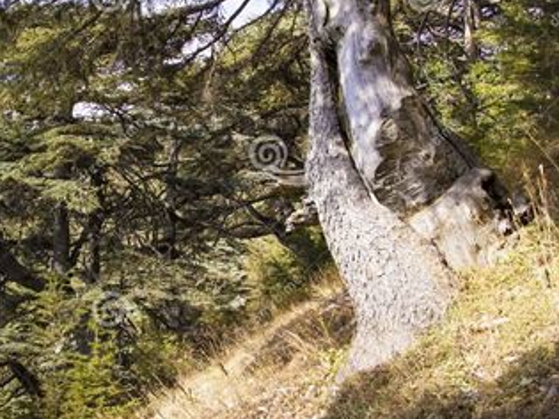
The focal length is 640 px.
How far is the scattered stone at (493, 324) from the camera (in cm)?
501.8
